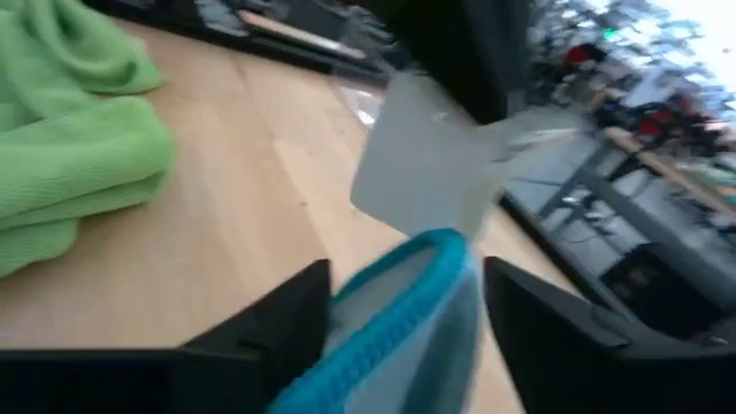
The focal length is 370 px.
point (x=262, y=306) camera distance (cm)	7.4
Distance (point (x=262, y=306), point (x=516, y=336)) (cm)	5.7
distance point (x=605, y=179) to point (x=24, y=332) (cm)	287.3
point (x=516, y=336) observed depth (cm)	8.5
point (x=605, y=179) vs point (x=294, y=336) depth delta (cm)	238.2
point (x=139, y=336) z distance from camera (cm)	18.2
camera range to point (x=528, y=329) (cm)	8.0
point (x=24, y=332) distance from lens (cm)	16.2
